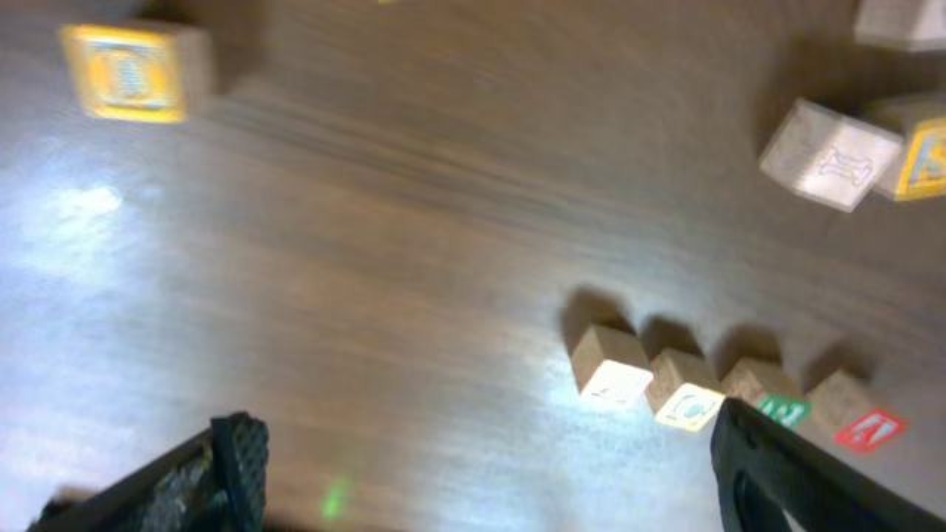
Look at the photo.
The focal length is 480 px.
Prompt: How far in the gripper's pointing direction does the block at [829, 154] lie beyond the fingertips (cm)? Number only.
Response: 12.0

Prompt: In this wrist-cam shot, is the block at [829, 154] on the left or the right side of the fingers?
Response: right

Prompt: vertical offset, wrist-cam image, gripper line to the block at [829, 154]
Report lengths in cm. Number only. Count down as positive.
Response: -2.9

